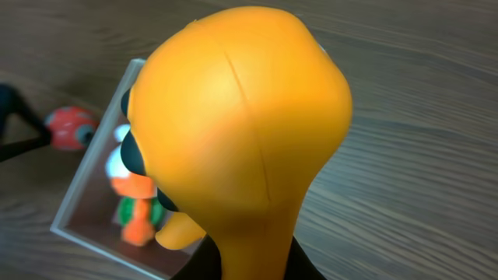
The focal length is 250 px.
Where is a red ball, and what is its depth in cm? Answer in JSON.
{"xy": [71, 124], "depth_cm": 31.3}
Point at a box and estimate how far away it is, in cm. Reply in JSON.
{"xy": [83, 224], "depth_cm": 27.4}
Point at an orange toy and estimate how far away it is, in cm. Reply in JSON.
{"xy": [237, 99], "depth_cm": 5.9}
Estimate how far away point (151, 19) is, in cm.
40.1
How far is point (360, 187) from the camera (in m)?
0.31
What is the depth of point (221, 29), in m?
0.06
